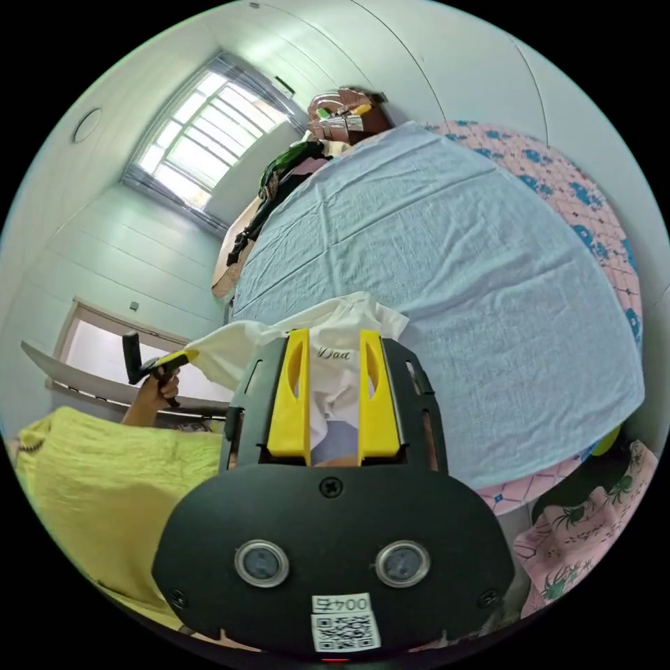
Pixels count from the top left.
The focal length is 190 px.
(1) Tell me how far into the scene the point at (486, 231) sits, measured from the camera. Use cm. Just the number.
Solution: 31.0
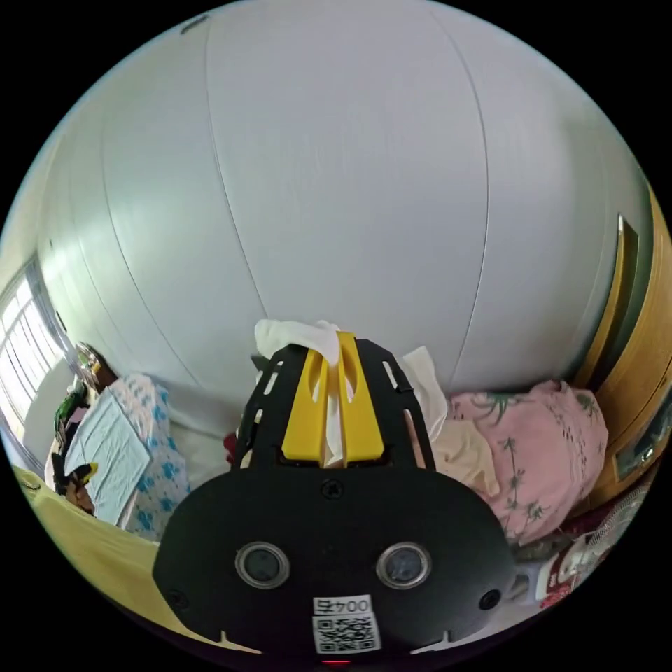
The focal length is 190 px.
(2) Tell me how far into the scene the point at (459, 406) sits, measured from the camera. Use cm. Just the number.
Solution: 60.6
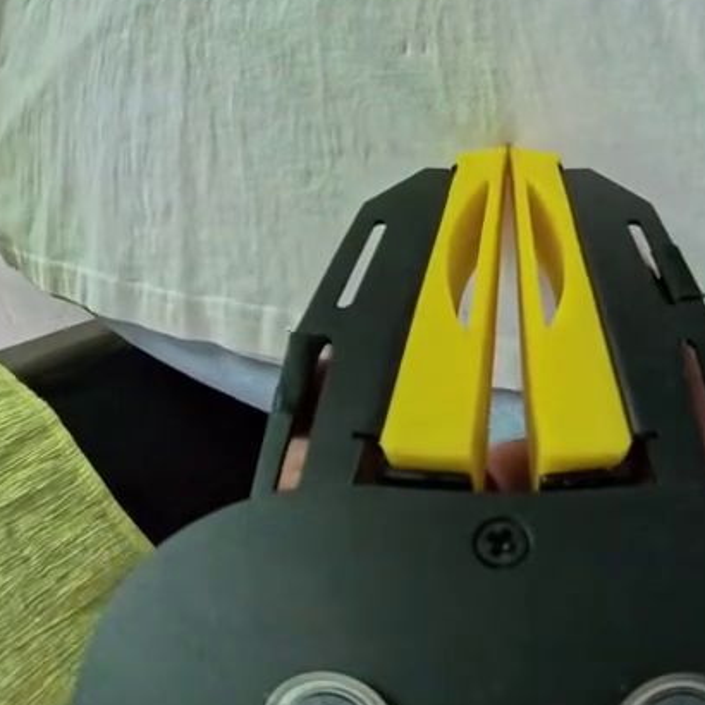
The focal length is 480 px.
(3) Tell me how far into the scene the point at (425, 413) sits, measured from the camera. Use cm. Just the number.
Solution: 7.1
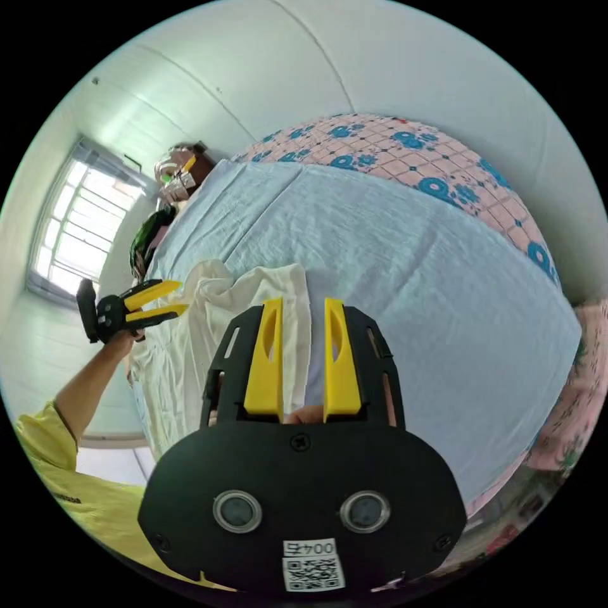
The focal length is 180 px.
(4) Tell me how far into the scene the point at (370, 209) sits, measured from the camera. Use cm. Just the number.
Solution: 26.5
